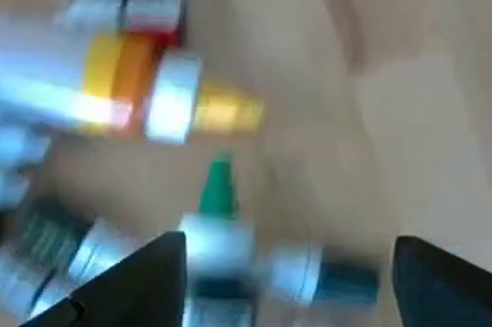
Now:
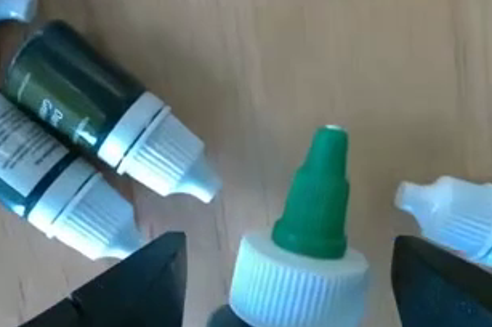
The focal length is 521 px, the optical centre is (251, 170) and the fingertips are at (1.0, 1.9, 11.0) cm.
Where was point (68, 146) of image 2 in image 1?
[49, 269]
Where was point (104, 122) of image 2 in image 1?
[77, 240]
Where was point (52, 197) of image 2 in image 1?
[44, 300]
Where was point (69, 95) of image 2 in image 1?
[54, 231]
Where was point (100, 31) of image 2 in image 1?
[65, 197]
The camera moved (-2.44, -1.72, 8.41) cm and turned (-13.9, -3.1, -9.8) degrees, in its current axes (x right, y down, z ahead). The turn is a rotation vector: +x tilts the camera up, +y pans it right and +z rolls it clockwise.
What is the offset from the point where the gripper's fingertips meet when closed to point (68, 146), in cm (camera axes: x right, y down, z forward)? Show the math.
Match in image 1: (49, 269)
Lens distortion: small
Corrected for the turn = (49, 269) rotated by (13.9, 3.1, 9.8) degrees = (80, 109)
Disparity in y = 109 − 146 = -37 px
Pixels from centre = 109 − 170 = -61 px
Depth = (focal length × move down − pixels from centre × move ahead) ÷ disparity = (521 × (-1.72) − (-61) × 8.41) ÷ (-37) = (-896.12 − (-513.01)) ÷ (-37) = -383.11 ÷ (-37) = 10.4 cm
Right of the camera = (x − centre x) × depth ÷ focal length = (68 − 251) × 10.4 ÷ 521 = -3.7 cm
Down from the camera = (y − centre y) × depth ÷ focal length = (146 − 170) × 10.4 ÷ 521 = -0.5 cm
From the fingertips = (right, down, depth) − fingertips = (-3.7, -0.5, 10.4) − (1.0, 1.9, 11.0) = (-4.7, -2.4, -0.6) cm
Between the fingers? no
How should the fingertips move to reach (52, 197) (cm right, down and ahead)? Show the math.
Match in image 1: (44, 300)
Lens distortion: small
Corrected for the turn = (44, 300) rotated by (13.9, 3.1, 9.8) degrees = (72, 137)
Disparity in y = 137 − 197 = -60 px
Pixels from centre = 137 − 170 = -33 px
Depth = (focal length × move down − pixels from centre × move ahead) ÷ disparity = (521 × (-1.72) − (-33) × 8.41) ÷ (-60) = (-896.12 − (-277.53)) ÷ (-60) = -618.59 ÷ (-60) = 10.3 cm
Right of the camera = (x − centre x) × depth ÷ focal length = (52 − 251) × 10.3 ÷ 521 = -3.9 cm
Down from the camera = (y − centre y) × depth ÷ focal length = (197 − 170) × 10.3 ÷ 521 = 0.5 cm
From the fingertips = (right, down, depth) − fingertips = (-3.9, 0.5, 10.3) − (1.0, 1.9, 11.0) = (-4.9, -1.4, -0.7) cm
Between the fingers? maybe
